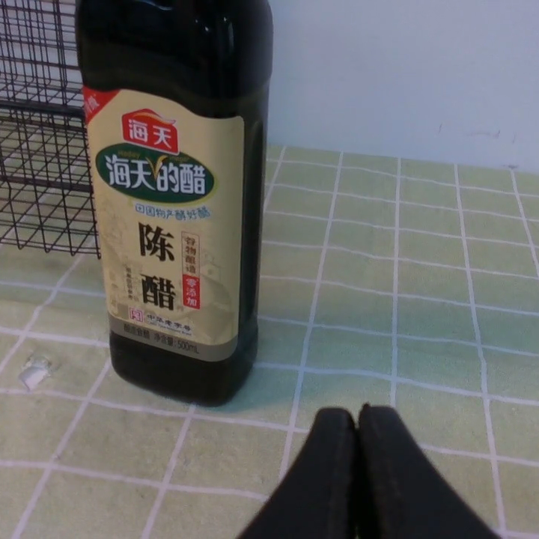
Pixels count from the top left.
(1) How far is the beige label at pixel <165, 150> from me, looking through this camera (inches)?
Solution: 10 in
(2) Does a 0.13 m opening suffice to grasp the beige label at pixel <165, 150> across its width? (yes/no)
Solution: yes
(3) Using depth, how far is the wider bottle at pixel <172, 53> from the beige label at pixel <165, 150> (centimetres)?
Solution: 4 cm
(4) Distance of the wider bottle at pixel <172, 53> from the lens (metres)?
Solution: 0.23 m
